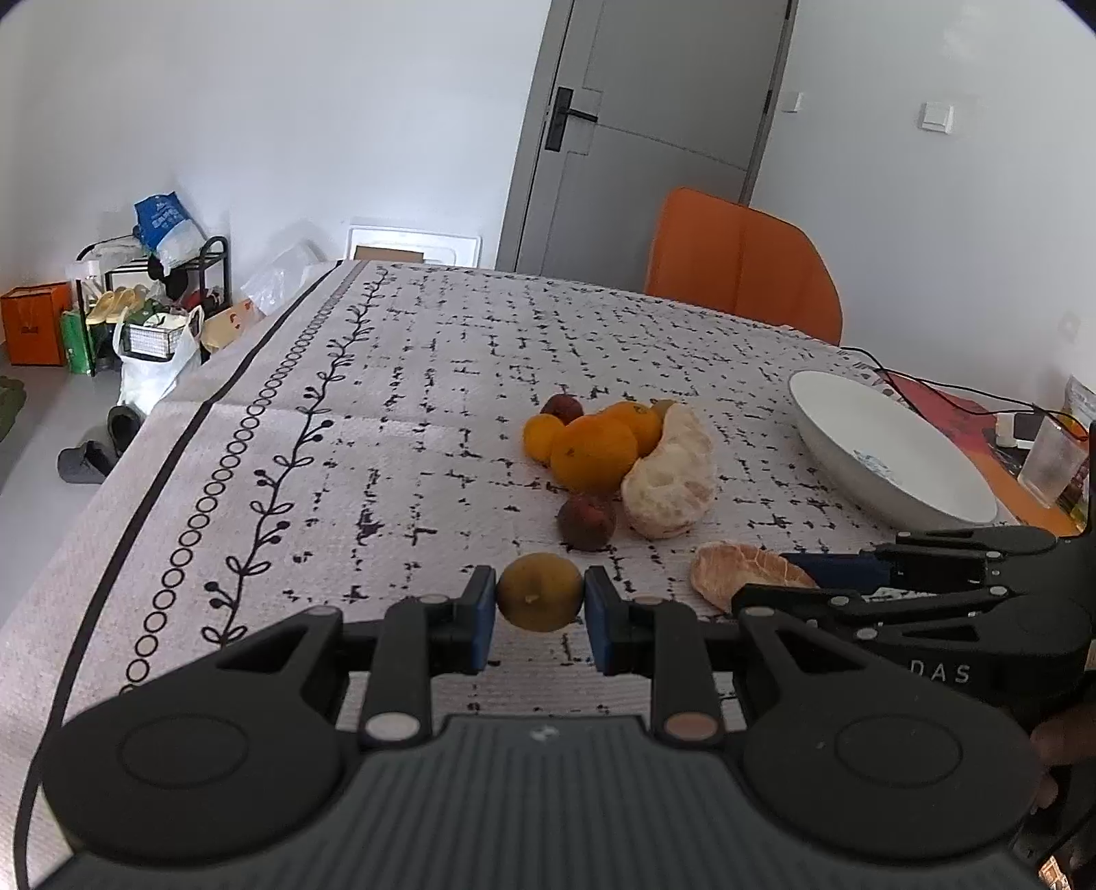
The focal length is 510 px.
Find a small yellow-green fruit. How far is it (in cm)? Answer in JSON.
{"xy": [540, 593], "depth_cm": 13.7}
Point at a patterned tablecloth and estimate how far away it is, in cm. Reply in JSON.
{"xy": [412, 384], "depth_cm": 29.9}
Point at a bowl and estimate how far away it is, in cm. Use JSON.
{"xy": [884, 446], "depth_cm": 37.8}
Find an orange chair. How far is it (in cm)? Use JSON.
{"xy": [744, 264], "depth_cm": 88.6}
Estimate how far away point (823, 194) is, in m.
1.260
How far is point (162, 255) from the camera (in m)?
1.237
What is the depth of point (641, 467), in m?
0.235
